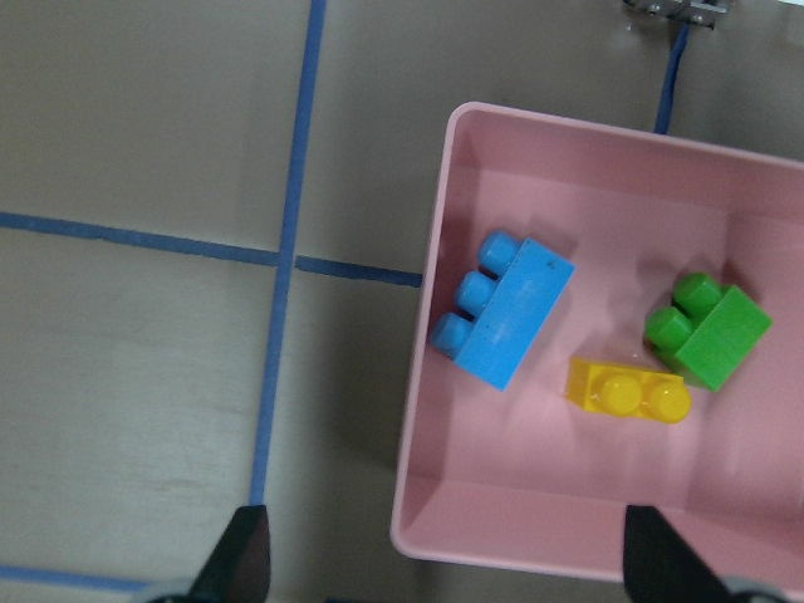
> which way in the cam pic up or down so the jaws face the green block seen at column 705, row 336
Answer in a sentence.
In the wrist camera frame, the gripper points at the green block seen at column 705, row 336 by going up.
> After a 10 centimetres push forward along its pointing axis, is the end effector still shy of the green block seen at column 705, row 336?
Yes
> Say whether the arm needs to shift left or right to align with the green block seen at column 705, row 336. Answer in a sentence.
From the hand's current position, the green block seen at column 705, row 336 is to the right.
